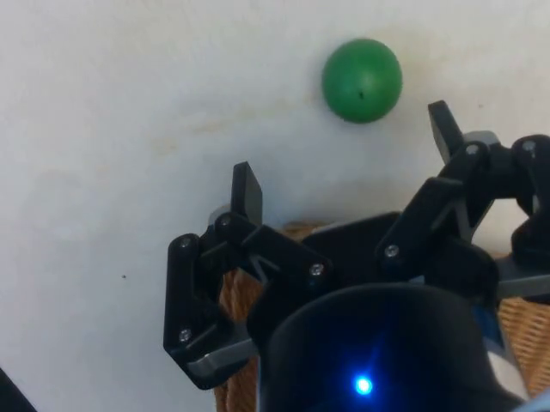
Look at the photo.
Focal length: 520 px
Out of pixel (168,196) and pixel (425,92), which is closer in? Use a full sentence. -> The nearer to the camera, of pixel (168,196) and pixel (425,92), is pixel (425,92).
The ball at (362,80) further away than pixel (175,72)? (Y/N) -> N
Give an estimate of the distance between the ball at (362,80) and pixel (425,92). Use a full sentence. -> The straight-line distance between the ball at (362,80) and pixel (425,92) is 5.5 centimeters.
